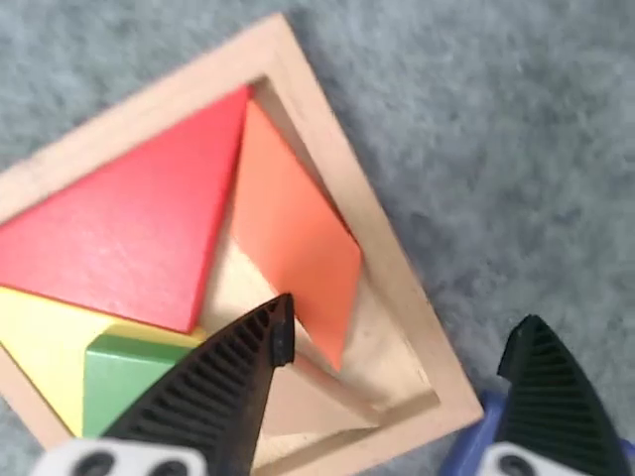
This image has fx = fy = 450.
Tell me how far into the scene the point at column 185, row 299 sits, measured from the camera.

13 centimeters

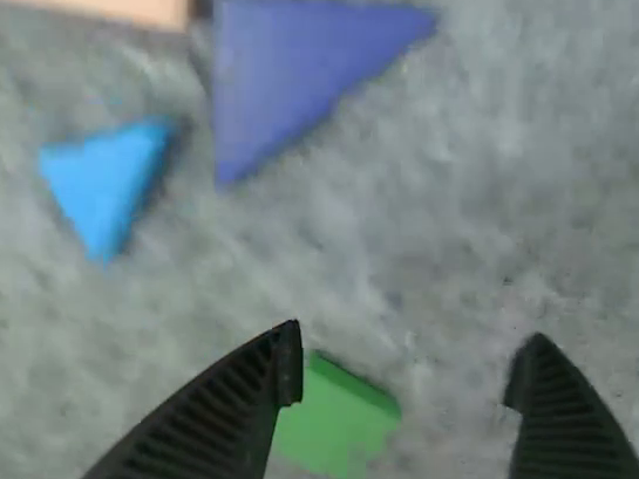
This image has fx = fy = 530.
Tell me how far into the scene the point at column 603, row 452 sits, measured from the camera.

9 centimeters

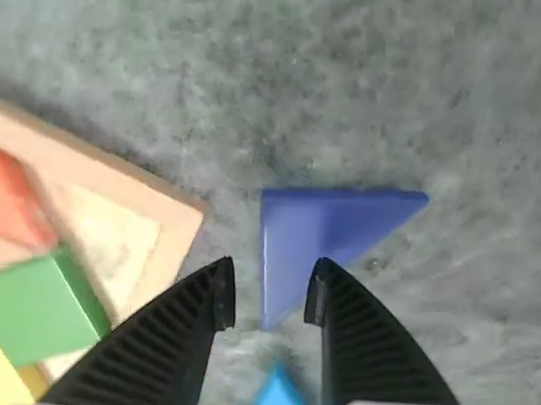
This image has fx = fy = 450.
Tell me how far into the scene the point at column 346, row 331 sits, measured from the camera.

10 centimeters

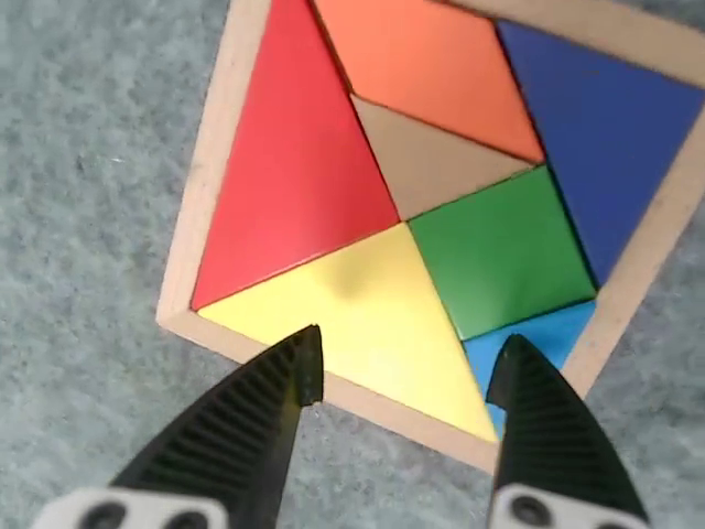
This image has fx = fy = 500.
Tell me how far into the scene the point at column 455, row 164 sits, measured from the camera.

13 centimeters

